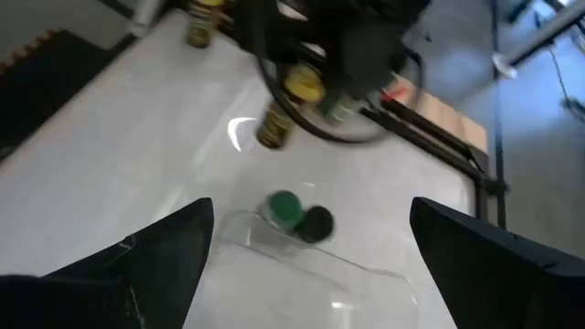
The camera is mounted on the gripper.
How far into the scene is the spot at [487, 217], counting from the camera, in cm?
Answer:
60.6 cm
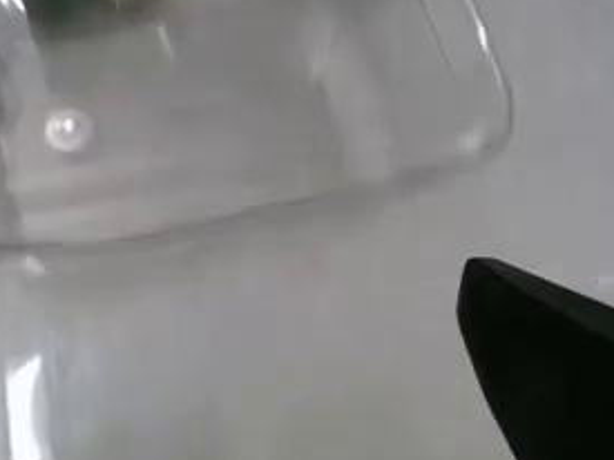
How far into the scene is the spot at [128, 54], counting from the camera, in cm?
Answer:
43.1 cm
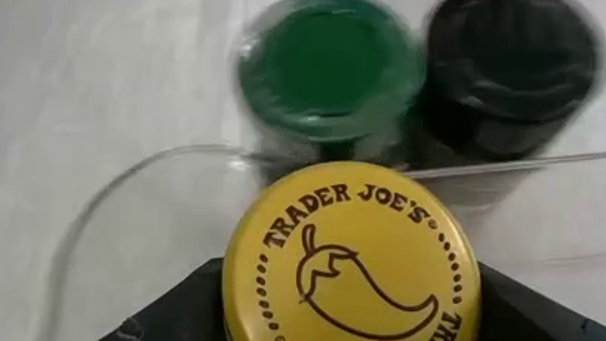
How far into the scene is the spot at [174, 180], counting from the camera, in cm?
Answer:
22.6 cm
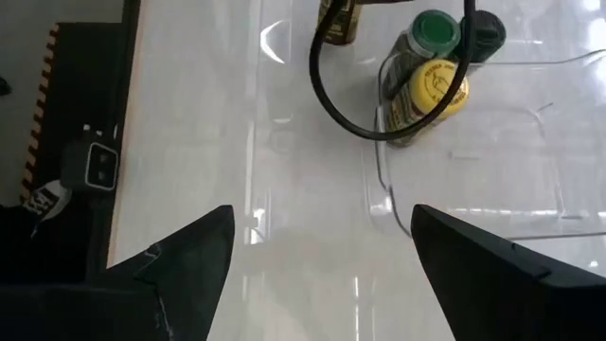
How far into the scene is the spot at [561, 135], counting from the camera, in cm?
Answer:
37.8 cm
